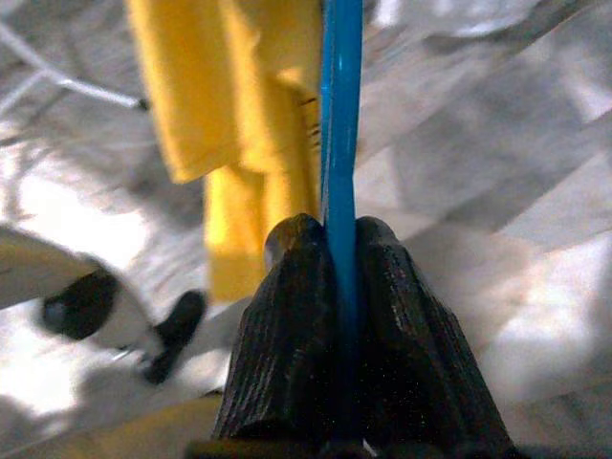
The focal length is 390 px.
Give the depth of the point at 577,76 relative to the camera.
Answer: About 87.5 cm
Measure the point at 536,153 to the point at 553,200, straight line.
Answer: About 11.2 cm
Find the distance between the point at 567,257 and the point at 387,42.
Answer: About 65.3 cm
